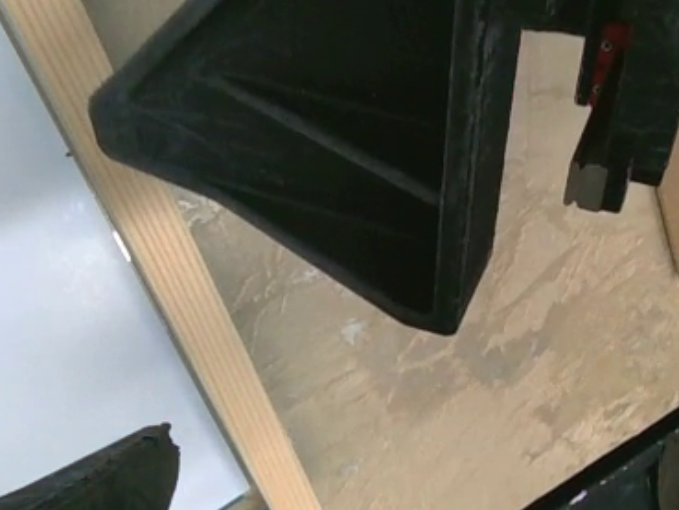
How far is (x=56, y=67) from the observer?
186 mm

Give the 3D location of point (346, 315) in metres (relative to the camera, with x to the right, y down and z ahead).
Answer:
(0.003, 0.020, 0.262)

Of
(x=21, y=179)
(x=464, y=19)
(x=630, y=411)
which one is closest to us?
(x=464, y=19)

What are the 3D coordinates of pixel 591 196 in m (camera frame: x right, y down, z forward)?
(0.042, -0.010, 0.129)

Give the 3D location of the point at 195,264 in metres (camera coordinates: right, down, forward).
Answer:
(-0.036, 0.003, 0.213)

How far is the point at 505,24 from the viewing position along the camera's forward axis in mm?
91

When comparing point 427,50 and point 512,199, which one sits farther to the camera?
point 512,199

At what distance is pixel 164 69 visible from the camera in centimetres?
13.6

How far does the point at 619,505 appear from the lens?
37.1 centimetres

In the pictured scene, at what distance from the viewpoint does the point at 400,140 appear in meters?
0.117

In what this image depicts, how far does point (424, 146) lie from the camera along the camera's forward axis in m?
0.115

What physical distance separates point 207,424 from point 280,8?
0.524ft

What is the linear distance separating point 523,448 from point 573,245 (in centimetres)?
8.9

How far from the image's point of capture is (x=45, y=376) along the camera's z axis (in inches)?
8.85

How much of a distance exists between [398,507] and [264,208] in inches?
7.71

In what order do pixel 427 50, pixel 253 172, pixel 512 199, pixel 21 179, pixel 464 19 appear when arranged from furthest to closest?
pixel 512 199 → pixel 21 179 → pixel 253 172 → pixel 427 50 → pixel 464 19

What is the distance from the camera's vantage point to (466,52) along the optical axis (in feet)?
0.299

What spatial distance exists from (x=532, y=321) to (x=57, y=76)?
18.8 cm

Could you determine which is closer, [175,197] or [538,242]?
[175,197]

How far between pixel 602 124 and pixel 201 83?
0.066 m

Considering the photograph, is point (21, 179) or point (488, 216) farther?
point (21, 179)

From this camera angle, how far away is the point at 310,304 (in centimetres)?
25.5

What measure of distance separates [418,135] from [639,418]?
11.27 inches
